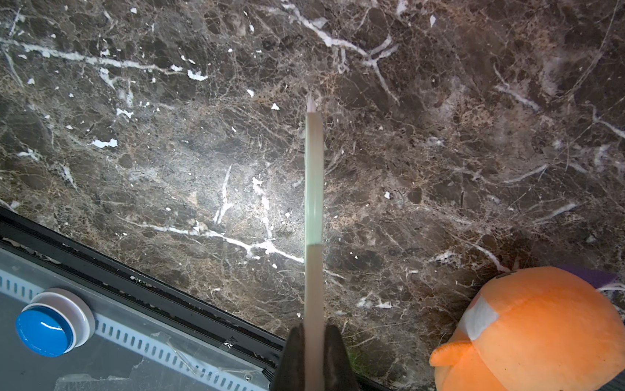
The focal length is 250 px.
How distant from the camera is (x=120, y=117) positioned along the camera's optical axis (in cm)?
27.5

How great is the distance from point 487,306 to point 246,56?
32.8cm

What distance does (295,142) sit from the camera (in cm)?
26.7

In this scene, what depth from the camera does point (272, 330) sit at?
1.097 feet

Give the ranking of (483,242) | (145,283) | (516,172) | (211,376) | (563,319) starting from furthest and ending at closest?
(211,376) > (145,283) > (483,242) > (516,172) > (563,319)

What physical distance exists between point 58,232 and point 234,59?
31.6cm

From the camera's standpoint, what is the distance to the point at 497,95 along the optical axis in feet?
0.788

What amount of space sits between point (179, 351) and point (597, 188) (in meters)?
0.540

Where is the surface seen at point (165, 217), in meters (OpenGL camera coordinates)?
(-0.181, -0.026, -0.303)

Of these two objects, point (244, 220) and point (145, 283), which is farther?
point (145, 283)

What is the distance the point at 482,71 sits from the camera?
236 millimetres

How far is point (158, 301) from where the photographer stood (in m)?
0.337

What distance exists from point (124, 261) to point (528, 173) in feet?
1.597

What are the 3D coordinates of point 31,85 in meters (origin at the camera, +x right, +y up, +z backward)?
(-0.310, 0.114, -0.273)

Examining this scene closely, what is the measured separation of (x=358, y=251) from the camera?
29.4cm

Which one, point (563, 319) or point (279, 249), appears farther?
point (279, 249)

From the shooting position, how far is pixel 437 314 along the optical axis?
0.308m

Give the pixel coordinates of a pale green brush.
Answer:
[313,183]
